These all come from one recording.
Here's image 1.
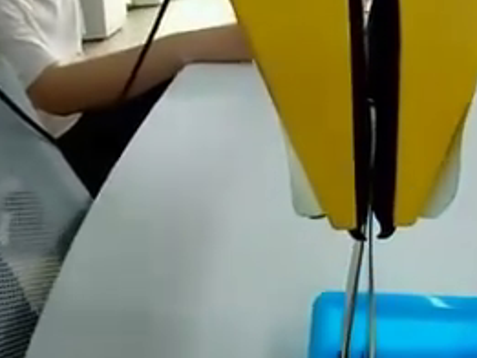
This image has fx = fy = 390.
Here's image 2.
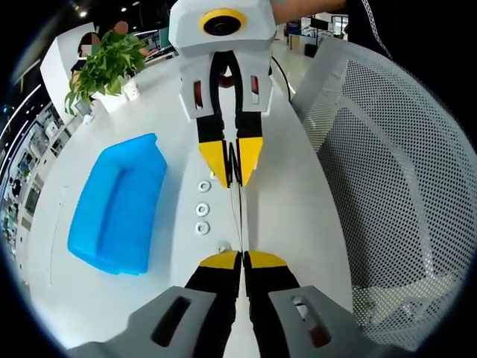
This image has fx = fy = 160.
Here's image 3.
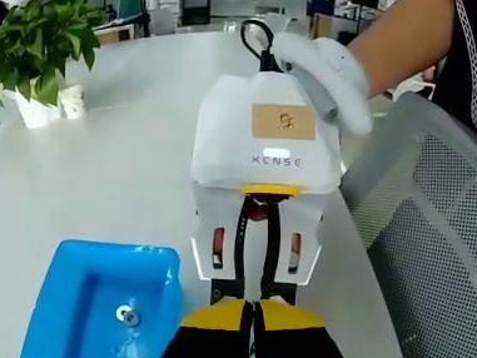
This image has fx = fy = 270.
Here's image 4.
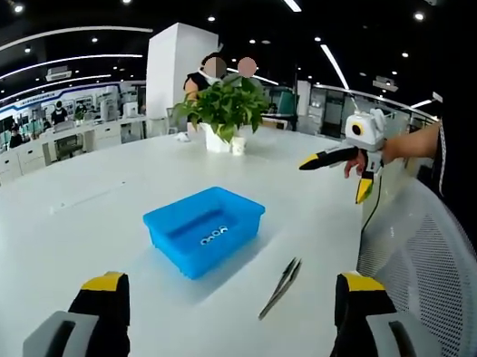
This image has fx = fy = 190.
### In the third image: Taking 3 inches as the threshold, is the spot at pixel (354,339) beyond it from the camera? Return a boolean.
True

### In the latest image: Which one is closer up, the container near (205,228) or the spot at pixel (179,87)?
The container near (205,228).

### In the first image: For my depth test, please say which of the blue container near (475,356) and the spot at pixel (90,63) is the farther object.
The spot at pixel (90,63).

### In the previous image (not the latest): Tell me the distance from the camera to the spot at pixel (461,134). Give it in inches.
Approx. 7.9 inches.

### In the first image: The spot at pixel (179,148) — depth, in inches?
Approx. 15.5 inches.

